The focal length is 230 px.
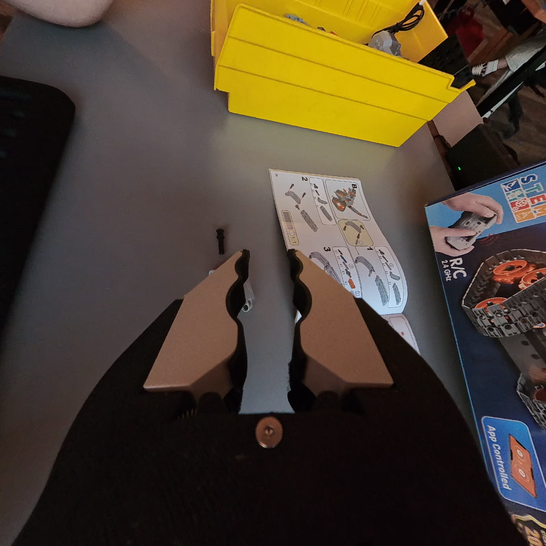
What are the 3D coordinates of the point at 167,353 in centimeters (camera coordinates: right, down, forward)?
(-3.3, 2.6, 7.2)

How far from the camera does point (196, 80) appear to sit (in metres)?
0.286

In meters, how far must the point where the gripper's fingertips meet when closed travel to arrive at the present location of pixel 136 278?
0.115

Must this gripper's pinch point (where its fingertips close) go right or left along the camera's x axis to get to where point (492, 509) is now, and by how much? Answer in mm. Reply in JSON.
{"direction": "right", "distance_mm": 43}

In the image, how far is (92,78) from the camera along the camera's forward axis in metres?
0.242

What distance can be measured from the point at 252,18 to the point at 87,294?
0.868ft

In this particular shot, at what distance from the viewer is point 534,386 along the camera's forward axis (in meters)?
0.176

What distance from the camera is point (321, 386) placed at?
0.069 m

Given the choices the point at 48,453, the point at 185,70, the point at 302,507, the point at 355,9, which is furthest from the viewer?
the point at 355,9

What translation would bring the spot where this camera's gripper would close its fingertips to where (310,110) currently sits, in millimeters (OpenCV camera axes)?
(48, -189, 133)

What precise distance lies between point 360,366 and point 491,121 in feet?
11.014

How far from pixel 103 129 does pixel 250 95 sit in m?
0.158

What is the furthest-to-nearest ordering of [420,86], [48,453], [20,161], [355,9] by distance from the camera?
[355,9]
[420,86]
[20,161]
[48,453]

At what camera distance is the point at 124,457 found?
0.153 ft

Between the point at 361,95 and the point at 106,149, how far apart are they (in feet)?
0.932

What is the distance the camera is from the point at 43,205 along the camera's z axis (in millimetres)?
182

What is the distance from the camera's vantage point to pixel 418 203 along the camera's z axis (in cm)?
32.4

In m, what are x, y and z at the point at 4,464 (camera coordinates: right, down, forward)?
(-0.153, 0.109, 0.130)

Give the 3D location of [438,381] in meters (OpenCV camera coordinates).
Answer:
(0.046, 0.030, 0.064)

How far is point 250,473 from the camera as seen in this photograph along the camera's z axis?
0.145ft

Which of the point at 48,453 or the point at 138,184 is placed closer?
the point at 48,453

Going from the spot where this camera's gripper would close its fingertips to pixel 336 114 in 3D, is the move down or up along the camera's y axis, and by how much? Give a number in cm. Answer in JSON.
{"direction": "up", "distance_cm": 19.0}

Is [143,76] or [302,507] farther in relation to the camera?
[143,76]

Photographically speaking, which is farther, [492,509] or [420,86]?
[420,86]

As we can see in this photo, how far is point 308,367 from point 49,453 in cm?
17.8

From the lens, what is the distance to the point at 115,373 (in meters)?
0.066

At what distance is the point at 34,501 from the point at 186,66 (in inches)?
16.67
